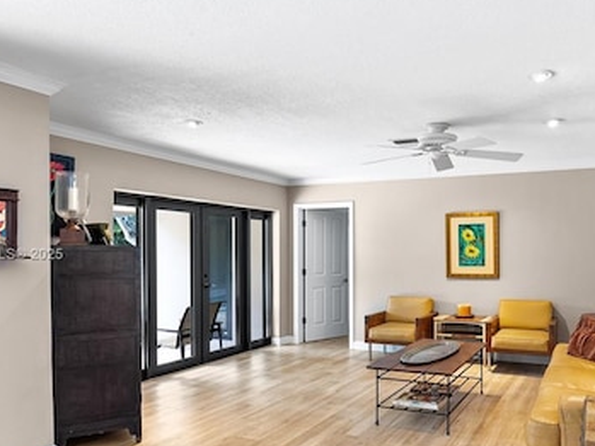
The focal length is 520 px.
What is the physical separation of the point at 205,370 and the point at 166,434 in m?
2.15

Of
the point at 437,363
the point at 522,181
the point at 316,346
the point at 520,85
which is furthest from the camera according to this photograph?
the point at 316,346

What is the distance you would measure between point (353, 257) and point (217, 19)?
4958 mm

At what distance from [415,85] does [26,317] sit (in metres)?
2.86

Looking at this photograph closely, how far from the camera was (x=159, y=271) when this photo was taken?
5966mm

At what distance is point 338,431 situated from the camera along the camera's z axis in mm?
3891

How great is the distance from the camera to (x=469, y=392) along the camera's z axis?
15.2ft

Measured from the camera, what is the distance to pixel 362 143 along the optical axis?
5166 mm

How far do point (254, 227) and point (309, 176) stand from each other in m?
1.04

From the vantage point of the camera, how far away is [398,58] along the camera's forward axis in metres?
2.97

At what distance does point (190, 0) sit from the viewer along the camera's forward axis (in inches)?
97.3

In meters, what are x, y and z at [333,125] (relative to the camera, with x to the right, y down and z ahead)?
(0.33, -0.83, 4.50)

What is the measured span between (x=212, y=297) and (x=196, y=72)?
3.78 m

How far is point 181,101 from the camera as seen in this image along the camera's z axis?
403cm

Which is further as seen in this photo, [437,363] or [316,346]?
[316,346]

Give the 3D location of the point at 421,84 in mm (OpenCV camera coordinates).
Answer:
(829, -911, 3370)

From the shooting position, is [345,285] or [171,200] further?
[345,285]

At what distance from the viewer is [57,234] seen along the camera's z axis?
396cm

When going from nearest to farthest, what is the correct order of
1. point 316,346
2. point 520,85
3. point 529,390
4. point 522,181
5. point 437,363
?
point 520,85, point 437,363, point 529,390, point 522,181, point 316,346

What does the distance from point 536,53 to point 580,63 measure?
0.34 metres

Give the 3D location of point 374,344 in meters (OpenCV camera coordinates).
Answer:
(1.06, 1.67, 6.90)

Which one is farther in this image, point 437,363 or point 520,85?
point 437,363

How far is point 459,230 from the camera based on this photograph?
6424 mm
